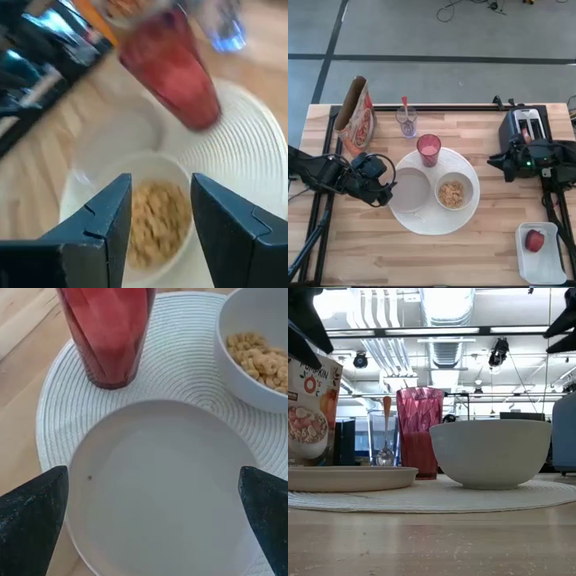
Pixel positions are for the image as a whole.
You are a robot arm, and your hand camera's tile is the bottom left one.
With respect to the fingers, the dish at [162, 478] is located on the right.
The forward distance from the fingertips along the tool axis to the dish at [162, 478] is 0.15m.
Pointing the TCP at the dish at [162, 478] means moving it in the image down.
